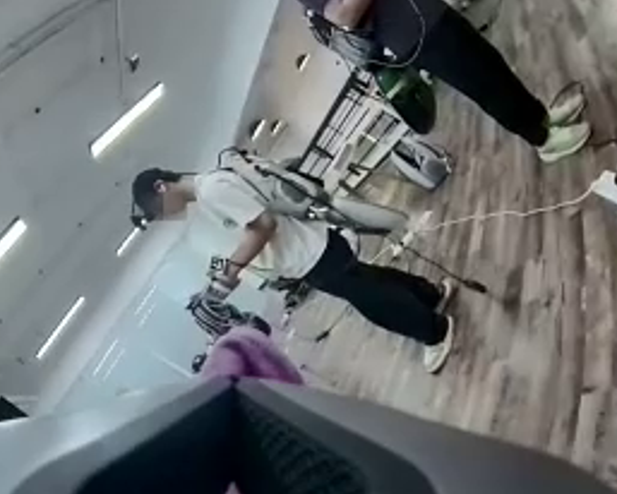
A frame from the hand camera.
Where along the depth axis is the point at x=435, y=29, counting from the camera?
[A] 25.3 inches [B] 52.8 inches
[B] 52.8 inches
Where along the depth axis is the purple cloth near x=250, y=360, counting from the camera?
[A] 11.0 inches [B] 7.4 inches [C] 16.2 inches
[B] 7.4 inches
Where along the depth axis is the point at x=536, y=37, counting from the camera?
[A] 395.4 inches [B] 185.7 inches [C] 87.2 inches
[C] 87.2 inches
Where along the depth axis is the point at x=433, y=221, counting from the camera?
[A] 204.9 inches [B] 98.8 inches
[B] 98.8 inches
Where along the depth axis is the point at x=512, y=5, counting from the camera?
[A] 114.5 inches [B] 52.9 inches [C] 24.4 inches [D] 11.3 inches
[A] 114.5 inches
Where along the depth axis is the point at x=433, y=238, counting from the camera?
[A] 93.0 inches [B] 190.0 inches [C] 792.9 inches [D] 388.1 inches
[A] 93.0 inches
